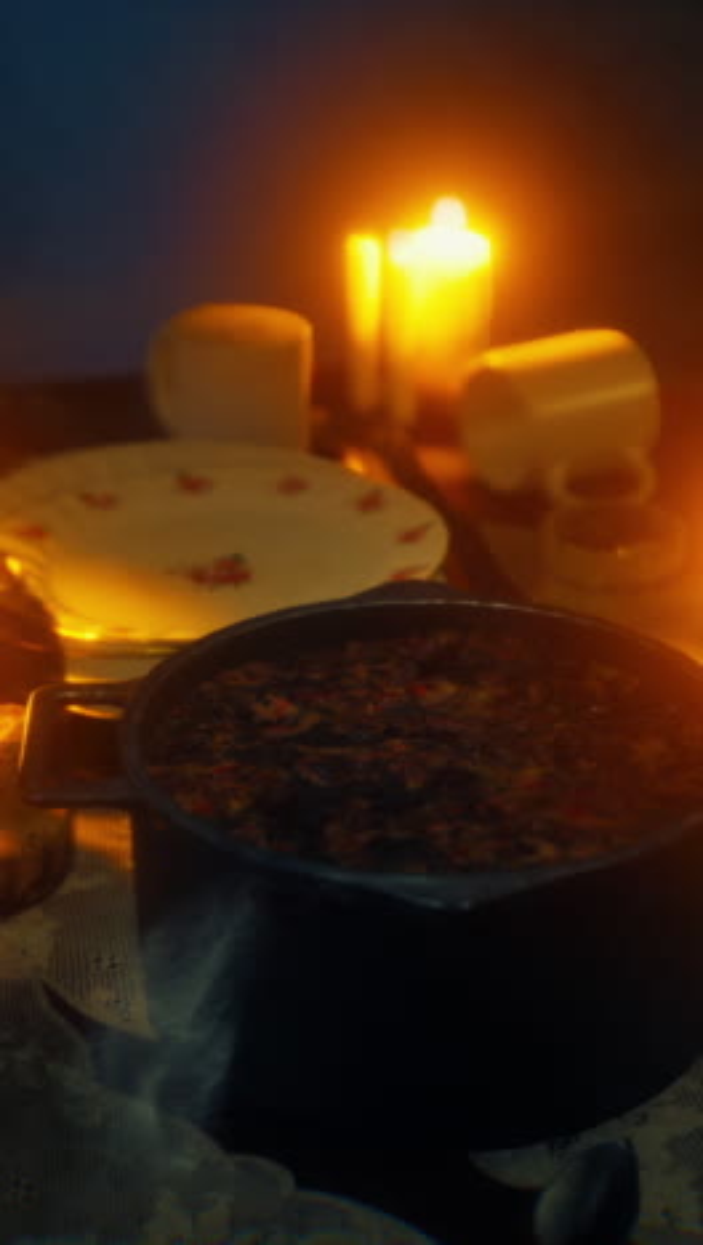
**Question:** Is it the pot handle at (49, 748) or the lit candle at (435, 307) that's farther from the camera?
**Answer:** The lit candle is further away.

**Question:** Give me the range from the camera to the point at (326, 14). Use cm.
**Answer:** I'd estimate 139.6 centimeters.

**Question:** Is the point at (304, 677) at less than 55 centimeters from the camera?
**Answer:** No

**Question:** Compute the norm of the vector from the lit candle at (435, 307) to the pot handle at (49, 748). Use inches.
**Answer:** Roughly 20.9 inches.

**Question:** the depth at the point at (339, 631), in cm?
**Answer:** That's 95.0 centimeters.

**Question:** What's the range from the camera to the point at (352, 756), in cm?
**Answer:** 88.4 centimeters, roughly.

